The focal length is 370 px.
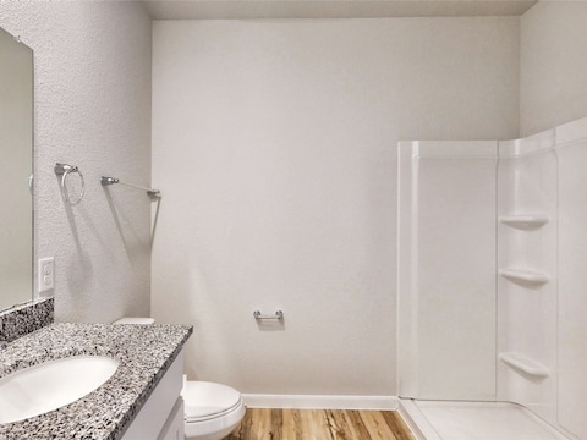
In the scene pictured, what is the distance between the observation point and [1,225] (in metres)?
1.06

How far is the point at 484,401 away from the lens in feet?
7.88

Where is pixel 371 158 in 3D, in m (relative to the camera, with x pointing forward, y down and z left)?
(2.40, -0.39, -0.48)

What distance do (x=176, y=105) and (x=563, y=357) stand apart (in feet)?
8.59

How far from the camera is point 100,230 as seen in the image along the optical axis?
5.37 feet

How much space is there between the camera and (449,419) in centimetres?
221

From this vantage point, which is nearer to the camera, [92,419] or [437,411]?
[92,419]

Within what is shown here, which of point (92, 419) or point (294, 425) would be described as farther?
point (294, 425)

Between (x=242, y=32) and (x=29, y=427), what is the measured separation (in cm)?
234

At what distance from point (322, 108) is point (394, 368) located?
1.72 meters

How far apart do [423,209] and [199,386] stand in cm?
167

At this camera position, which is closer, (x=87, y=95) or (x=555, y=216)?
(x=87, y=95)

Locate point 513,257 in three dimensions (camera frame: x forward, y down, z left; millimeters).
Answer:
(2408, 231, -1348)

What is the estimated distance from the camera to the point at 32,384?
0.89 m

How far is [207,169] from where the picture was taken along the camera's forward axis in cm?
234

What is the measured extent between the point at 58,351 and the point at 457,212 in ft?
7.36

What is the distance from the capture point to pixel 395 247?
2.41 m

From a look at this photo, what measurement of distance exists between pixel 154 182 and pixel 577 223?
2359 millimetres

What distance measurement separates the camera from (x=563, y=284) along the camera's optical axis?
2069 millimetres

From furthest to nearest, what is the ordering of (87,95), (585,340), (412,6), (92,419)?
(412,6), (585,340), (87,95), (92,419)

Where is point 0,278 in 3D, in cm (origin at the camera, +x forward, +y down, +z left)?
(105, 18, 89)

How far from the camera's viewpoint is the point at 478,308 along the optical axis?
241cm

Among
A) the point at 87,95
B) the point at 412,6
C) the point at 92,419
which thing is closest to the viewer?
the point at 92,419
